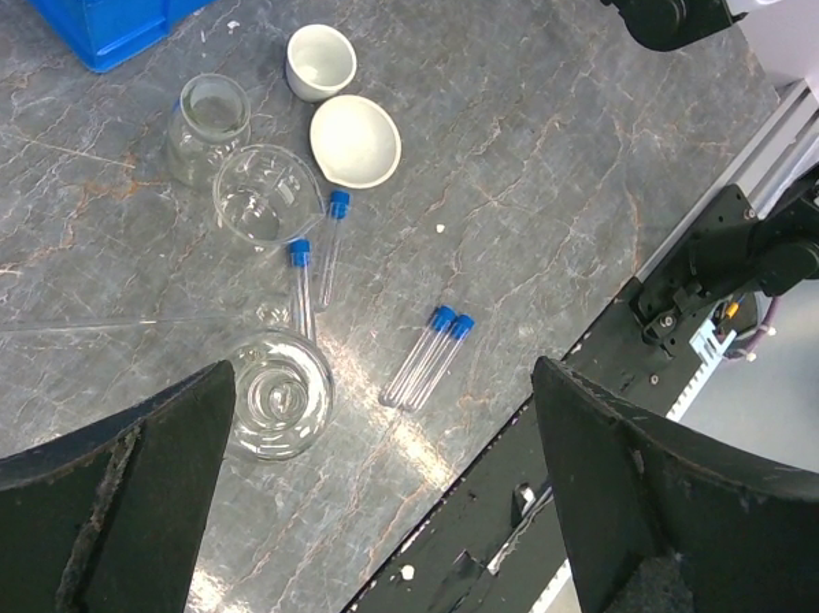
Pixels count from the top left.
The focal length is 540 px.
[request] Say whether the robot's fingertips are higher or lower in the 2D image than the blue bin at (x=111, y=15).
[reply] Lower.
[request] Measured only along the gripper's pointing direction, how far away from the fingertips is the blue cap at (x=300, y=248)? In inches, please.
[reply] 6.9 in.
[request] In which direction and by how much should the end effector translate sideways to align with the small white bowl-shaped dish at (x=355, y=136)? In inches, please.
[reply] 0.8 in left.
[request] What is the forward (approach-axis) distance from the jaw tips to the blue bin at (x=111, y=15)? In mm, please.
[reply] 222 mm.
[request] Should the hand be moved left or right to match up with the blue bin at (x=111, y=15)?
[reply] Left.
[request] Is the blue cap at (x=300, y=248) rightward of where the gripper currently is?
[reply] No.
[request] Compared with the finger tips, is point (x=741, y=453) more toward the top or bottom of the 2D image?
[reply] Bottom.
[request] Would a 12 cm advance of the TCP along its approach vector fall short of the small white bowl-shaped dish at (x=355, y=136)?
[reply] Yes.
